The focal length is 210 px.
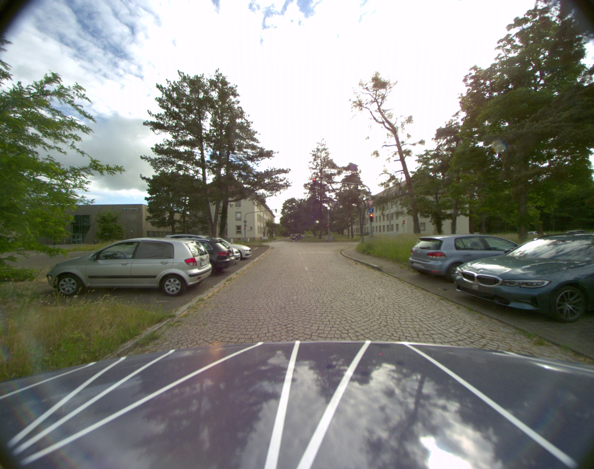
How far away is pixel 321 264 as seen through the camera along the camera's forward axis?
37.1 ft

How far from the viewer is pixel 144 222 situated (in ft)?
176

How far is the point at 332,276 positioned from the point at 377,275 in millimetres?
1973

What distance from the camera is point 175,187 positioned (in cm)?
2022

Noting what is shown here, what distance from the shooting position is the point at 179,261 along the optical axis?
5.35 meters

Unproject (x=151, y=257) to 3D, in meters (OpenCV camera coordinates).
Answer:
(-3.74, 0.52, 5.32)

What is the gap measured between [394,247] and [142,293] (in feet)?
38.6

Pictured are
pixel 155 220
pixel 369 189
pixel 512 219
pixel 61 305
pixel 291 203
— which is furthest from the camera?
pixel 291 203

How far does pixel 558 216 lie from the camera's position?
6871 centimetres

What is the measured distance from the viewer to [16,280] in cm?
661

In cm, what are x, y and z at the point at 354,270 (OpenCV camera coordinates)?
(255, 150, 943)

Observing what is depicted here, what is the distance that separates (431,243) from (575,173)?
1889 centimetres

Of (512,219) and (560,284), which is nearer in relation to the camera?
(560,284)

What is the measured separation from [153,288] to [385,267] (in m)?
8.60

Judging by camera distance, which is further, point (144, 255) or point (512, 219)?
point (512, 219)

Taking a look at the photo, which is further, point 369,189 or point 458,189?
point 369,189

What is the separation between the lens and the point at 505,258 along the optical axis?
531cm

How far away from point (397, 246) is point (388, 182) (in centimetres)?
1388

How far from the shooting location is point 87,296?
5.66 metres

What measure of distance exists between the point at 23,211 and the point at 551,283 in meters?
11.3

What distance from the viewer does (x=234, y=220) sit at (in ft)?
177

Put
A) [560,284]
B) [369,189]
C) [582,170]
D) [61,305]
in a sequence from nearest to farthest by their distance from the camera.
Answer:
1. [560,284]
2. [61,305]
3. [582,170]
4. [369,189]

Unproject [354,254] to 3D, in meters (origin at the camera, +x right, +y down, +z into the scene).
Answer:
(4.15, 1.31, 15.36)
